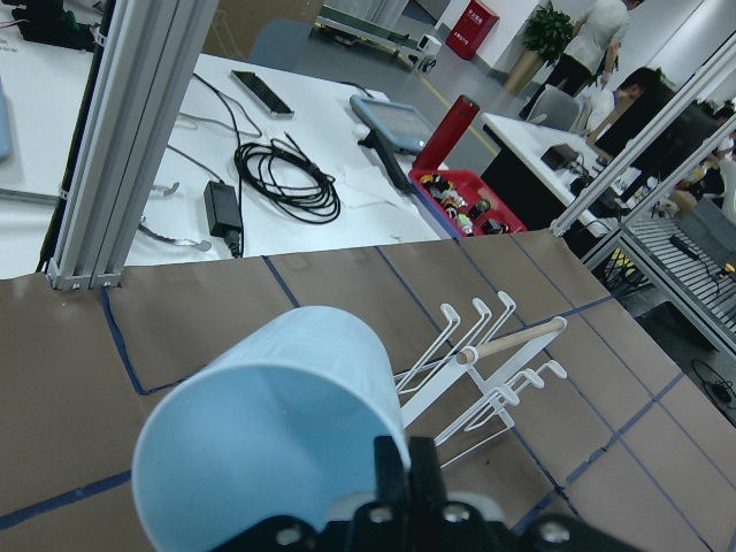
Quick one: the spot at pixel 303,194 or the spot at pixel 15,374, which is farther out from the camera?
The spot at pixel 303,194.

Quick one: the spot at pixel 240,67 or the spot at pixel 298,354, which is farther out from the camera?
The spot at pixel 240,67.

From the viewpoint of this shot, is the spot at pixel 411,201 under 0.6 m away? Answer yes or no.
No.

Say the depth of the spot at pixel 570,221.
1.39 m.

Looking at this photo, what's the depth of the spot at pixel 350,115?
1.50 m.

